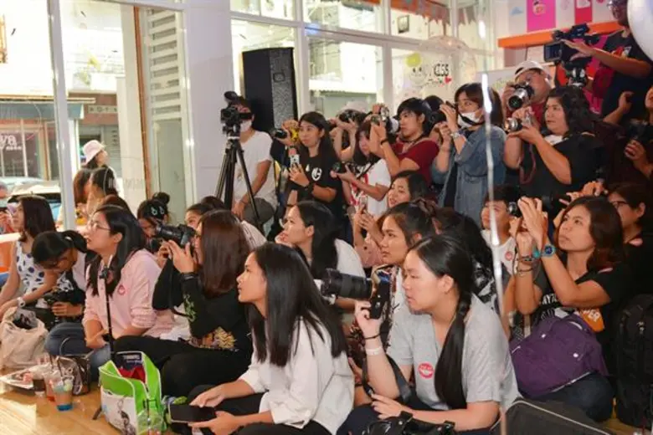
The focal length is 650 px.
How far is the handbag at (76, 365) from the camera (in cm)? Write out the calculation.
Edge pixels: (61, 341), (90, 389)
Physical size ≈ 27.5 cm
Size in the image = √((90 - 61)² + (389 - 341)²) = 56 px
Distance = focal length · physical size / size in the image = 650 · 27.5 / 56 = 319.2 cm
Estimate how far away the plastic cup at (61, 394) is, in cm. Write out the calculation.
Edge pixels: (59, 373), (59, 410)
Physical size ≈ 17.1 cm
Size in the image = 410 - 373 = 37 px
Distance = focal length · physical size / size in the image = 650 · 17.1 / 37 = 300.4 cm
